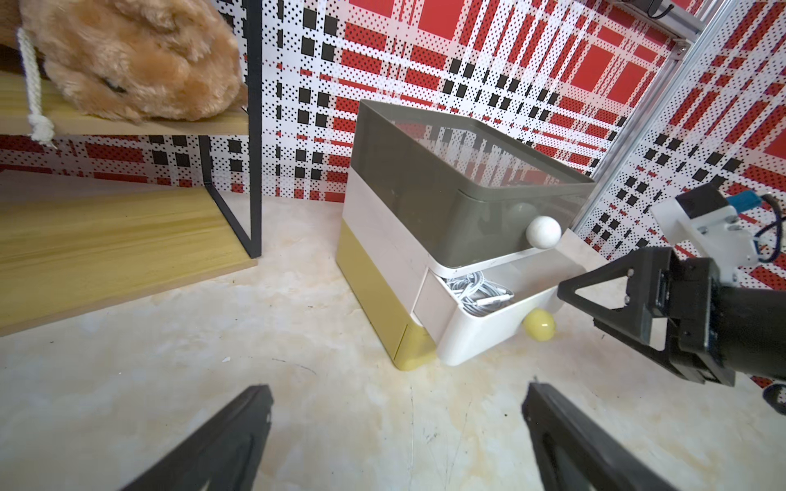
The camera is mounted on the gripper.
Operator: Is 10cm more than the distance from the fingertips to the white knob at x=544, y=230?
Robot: No
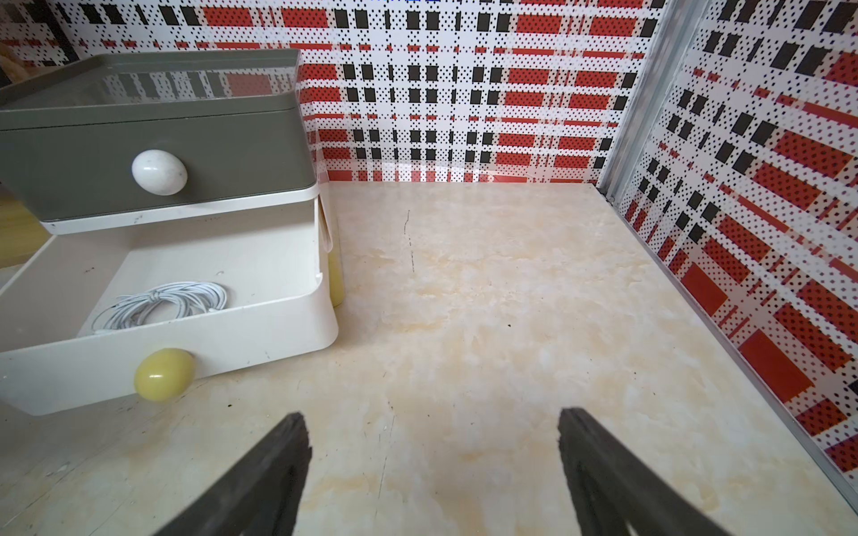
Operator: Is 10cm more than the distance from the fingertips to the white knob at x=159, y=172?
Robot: No
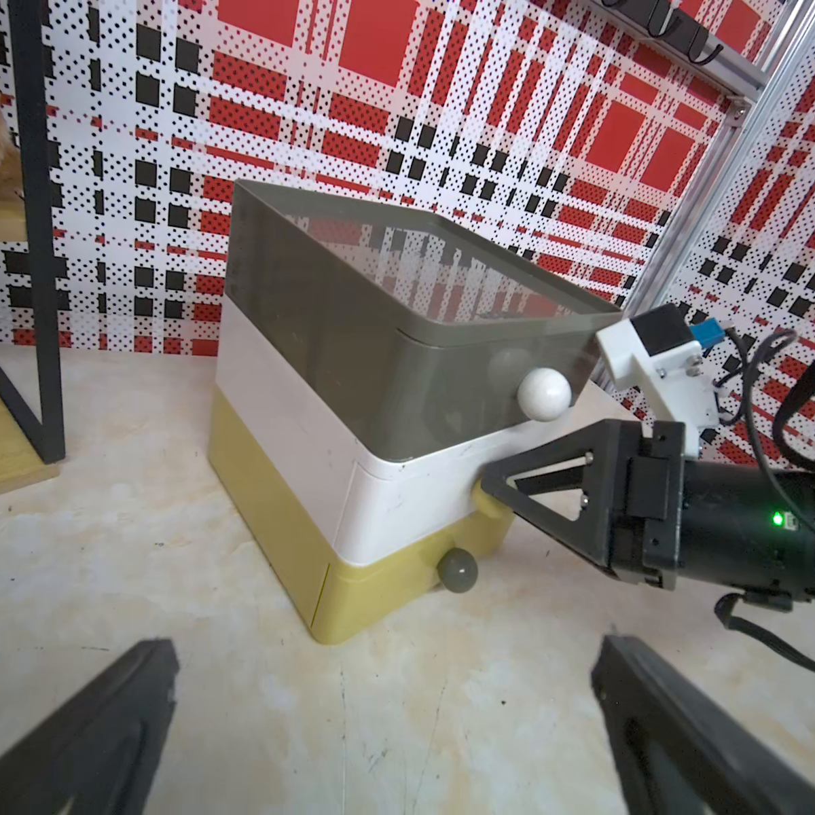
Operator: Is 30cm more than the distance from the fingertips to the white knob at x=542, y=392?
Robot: Yes
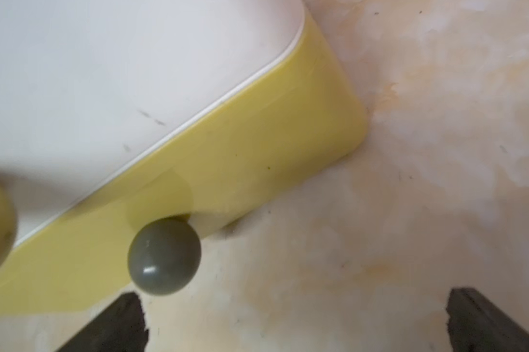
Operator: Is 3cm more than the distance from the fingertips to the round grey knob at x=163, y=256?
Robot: No
